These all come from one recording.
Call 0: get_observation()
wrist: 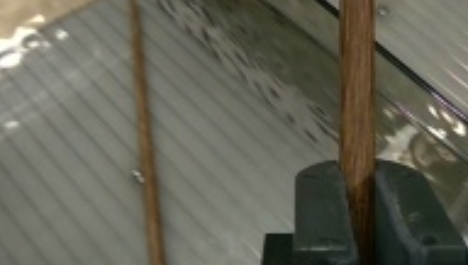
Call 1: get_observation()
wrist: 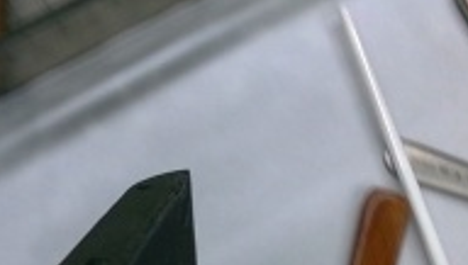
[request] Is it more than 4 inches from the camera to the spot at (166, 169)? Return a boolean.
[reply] True
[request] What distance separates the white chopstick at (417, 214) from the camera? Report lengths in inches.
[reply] Depth: 6.9 inches.
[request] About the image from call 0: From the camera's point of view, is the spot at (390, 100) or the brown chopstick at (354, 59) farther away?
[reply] I think the spot at (390, 100).
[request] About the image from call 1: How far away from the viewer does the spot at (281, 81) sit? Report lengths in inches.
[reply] 7.4 inches, roughly.
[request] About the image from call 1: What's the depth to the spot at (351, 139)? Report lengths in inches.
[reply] About 7.2 inches from the camera.
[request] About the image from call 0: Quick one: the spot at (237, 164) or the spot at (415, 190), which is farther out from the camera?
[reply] the spot at (237, 164)
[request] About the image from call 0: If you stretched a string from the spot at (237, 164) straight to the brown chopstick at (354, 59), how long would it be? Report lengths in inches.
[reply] 7.0 inches or so.
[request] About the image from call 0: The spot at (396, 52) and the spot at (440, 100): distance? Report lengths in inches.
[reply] About 4.6 inches, straight-line.
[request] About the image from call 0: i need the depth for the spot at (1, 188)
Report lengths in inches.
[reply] Around 10.7 inches.
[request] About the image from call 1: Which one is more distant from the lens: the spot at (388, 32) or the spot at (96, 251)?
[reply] Probably the spot at (388, 32).
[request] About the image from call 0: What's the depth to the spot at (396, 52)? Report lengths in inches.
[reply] 11.6 inches.
